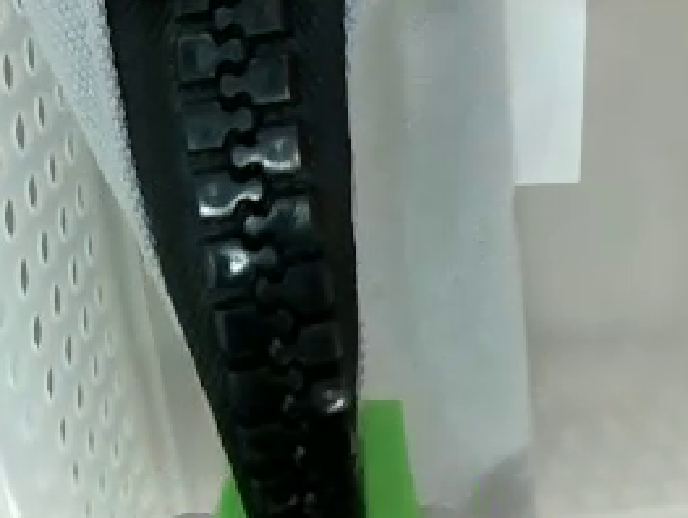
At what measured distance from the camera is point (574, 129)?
7.98 inches

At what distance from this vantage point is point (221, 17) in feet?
0.288

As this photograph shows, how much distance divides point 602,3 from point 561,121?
27 millimetres

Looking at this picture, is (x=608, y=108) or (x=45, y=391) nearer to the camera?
(x=45, y=391)

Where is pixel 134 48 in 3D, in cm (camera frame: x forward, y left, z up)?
(9.2, 2.1, 2.1)

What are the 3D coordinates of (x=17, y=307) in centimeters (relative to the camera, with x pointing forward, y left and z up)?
(16.9, 6.0, -0.9)

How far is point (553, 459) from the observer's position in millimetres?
245

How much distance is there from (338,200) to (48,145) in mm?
103

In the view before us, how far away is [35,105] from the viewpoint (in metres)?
0.172

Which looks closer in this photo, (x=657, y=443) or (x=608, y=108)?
(x=608, y=108)

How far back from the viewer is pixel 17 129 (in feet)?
0.544

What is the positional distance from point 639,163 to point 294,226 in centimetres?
13.5

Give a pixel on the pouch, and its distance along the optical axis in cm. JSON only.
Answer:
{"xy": [255, 153], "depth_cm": 9.0}

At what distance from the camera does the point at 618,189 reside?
209 mm

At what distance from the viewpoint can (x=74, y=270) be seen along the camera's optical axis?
19.2 centimetres

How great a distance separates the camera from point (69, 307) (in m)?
0.189

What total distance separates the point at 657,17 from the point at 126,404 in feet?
0.487
